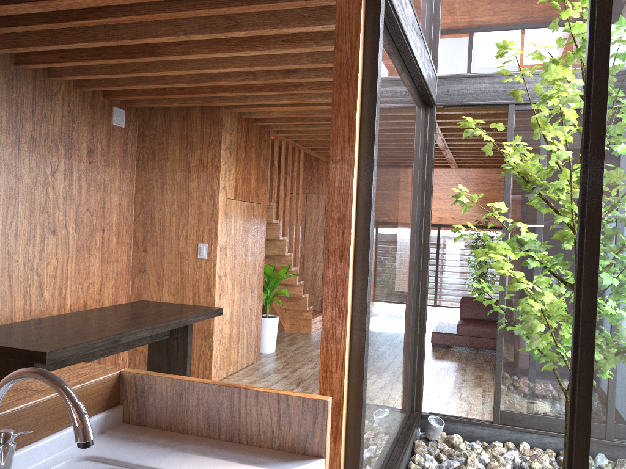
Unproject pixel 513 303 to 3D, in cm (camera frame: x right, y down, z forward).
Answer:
(136, 46, 383)

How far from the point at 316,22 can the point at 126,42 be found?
1.09m

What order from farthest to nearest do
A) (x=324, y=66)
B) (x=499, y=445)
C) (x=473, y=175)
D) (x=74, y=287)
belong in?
(x=473, y=175) → (x=74, y=287) → (x=499, y=445) → (x=324, y=66)

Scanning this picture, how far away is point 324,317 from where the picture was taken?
204 cm

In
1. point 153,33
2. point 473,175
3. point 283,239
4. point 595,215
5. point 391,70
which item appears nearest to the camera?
point 595,215

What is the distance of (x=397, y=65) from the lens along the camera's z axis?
2.79 m

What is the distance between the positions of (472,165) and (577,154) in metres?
3.87

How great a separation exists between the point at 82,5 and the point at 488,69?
8.82 feet

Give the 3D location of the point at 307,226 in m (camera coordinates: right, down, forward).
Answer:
(-0.20, -0.16, 7.78)

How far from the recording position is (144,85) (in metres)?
3.85

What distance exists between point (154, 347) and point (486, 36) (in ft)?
10.9

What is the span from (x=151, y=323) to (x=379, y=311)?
1.45 meters

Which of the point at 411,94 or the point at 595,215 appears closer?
the point at 595,215

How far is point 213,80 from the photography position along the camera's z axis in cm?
369

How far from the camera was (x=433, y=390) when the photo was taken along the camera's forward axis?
463 cm

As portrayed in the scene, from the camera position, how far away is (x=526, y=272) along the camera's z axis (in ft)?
12.5

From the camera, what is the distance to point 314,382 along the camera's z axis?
4.71 meters

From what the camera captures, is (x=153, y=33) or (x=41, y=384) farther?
(x=153, y=33)

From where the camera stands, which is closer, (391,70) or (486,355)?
(391,70)

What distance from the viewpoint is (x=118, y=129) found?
4.49 meters

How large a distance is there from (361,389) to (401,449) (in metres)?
1.46

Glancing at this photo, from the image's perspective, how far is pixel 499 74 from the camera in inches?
151

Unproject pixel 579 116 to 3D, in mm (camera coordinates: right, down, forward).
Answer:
(1762, -829, 3703)
